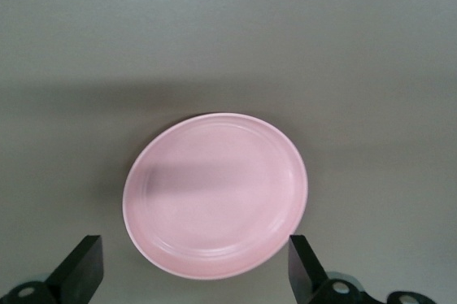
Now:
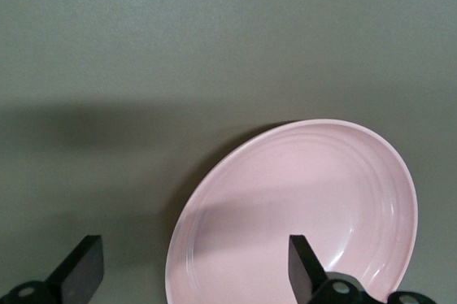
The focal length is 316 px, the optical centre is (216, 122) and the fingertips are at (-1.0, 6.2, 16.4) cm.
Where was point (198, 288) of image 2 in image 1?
[150, 218]
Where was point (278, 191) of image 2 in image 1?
[206, 159]
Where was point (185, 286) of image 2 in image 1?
[140, 216]
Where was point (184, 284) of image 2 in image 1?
[140, 214]
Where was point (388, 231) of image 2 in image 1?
[289, 192]
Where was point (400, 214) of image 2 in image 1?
[296, 180]
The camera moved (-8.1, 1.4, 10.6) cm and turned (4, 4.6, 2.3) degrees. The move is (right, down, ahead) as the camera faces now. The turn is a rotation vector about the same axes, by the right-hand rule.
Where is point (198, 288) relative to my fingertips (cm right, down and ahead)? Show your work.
In image 1: (150, 218)
Lens distortion: small
Without the rotation = (150, 218) rotated by (-4, -4.6, -2.3) degrees = (126, 248)
Parallax in x = 126 - 198 = -72 px
Pixels from centre = 126 - 216 = -90 px
Depth = (focal length × move right - pixels from centre × move ahead) / parallax = (316 × (-8.1) - (-90) × 10.6) / (-72) = (-2559.6 - (-954)) / (-72) = -1605.6 / (-72) = 22.3 cm
Right of the camera = (x - centre x) × depth / focal length = (198 - 216) × 22.3 / 316 = -1.3 cm
Down from the camera = (y - centre y) × depth / focal length = (288 - 122) × 22.3 / 316 = 11.7 cm
From the fingertips = (right, down, depth) - fingertips = (-1.3, 11.7, 22.3) - (-1.0, 6.2, 16.4) = (-0.3, 5.5, 5.9) cm
Is that point where the fingertips would close? no
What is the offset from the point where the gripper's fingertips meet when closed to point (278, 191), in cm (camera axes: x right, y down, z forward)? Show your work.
In image 1: (206, 159)
Lens distortion: small
Without the rotation = (206, 159) rotated by (-4, -4.6, -2.3) degrees = (182, 183)
Parallax in x = 182 - 278 = -96 px
Pixels from centre = 182 - 216 = -34 px
Depth = (focal length × move right - pixels from centre × move ahead) / parallax = (316 × (-8.1) - (-34) × 10.6) / (-96) = (-2559.6 - (-360.4)) / (-96) = -2199.2 / (-96) = 22.9 cm
Right of the camera = (x - centre x) × depth / focal length = (278 - 216) × 22.9 / 316 = 4.5 cm
Down from the camera = (y - centre y) × depth / focal length = (191 - 122) × 22.9 / 316 = 5.0 cm
From the fingertips = (right, down, depth) - fingertips = (4.5, 5.0, 22.9) - (-1.0, 6.2, 16.4) = (5.5, -1.2, 6.5) cm
Is that point where the fingertips would close? no
